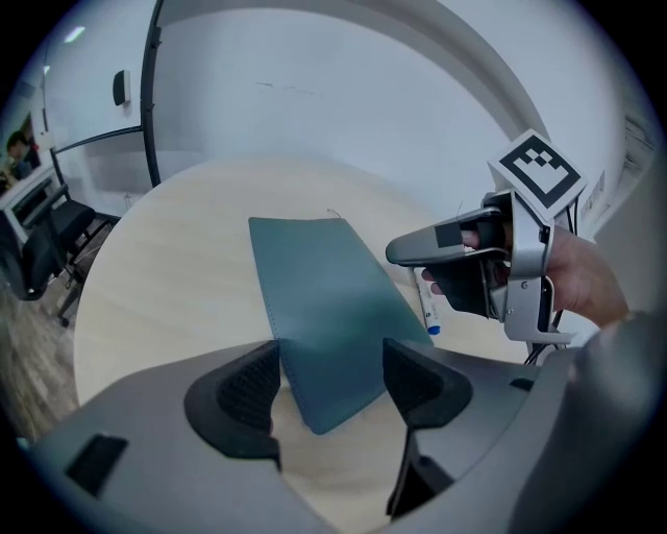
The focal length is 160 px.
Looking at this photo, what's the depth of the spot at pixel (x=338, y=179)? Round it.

Around 44 cm.

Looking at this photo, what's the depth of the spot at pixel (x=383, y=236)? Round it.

Around 31 cm.

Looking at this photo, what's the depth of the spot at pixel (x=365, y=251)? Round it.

Around 25 cm.

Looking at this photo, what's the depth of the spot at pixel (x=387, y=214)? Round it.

Around 39 cm.

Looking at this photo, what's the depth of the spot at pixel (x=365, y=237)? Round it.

Around 28 cm.

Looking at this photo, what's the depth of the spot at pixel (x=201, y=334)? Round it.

Around 11 cm.

